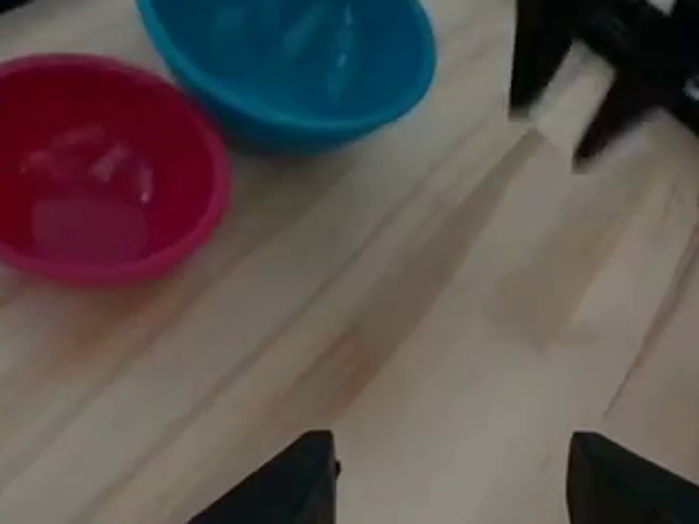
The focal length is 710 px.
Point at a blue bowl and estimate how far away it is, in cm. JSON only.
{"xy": [282, 40], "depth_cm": 40.2}
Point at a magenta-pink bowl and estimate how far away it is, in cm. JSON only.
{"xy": [79, 162], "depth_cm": 33.0}
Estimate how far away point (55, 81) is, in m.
0.31
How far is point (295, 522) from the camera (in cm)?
7.5
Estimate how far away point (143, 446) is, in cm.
30.2
